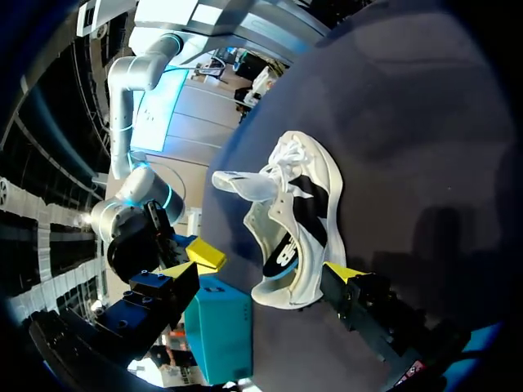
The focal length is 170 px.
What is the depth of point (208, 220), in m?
0.87
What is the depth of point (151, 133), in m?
1.59
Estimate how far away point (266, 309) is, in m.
0.34
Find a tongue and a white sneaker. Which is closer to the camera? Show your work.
Tongue: pixel (253, 187), depth ≈ 17.8 cm
White sneaker: pixel (295, 192), depth ≈ 20.7 cm
Comparison: 17.8 < 20.7
Closer: tongue
